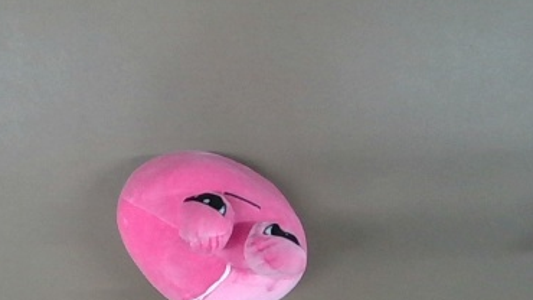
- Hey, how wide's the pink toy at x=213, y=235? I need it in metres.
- About 0.173 m
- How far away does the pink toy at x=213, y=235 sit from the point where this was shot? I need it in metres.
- About 0.426 m
